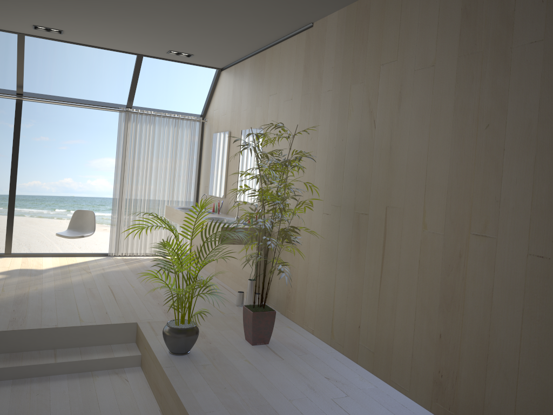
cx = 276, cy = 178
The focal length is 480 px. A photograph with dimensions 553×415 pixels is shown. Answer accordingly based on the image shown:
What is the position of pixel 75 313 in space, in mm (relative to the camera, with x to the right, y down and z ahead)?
(-1743, 1163, 4141)

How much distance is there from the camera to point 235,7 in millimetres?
4176

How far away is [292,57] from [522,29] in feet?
8.49

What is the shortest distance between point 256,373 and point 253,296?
1.46 meters

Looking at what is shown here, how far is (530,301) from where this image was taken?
2.30 metres

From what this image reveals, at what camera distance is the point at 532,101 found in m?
2.36

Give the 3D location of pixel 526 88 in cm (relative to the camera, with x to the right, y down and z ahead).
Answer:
(125, -45, 240)

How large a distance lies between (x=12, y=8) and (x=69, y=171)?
1211 cm

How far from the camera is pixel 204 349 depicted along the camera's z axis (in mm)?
3523

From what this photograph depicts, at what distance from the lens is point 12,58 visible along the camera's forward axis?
15035mm

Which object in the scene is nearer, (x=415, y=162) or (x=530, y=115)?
(x=530, y=115)

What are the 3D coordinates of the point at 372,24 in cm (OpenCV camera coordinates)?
(72, -116, 360)

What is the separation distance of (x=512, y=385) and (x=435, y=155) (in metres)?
1.31

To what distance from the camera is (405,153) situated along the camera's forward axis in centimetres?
317

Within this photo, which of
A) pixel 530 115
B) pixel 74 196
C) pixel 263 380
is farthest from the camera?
pixel 74 196

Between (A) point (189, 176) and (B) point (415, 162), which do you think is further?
(A) point (189, 176)

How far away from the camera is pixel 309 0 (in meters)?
3.86

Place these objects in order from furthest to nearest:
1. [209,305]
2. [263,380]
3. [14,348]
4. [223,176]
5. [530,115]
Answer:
[223,176] > [209,305] > [14,348] > [263,380] > [530,115]

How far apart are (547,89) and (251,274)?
3.40m

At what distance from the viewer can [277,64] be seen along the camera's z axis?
5.06 meters

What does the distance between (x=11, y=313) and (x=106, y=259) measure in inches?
101

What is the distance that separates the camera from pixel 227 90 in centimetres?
644

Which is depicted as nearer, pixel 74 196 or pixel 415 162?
pixel 415 162
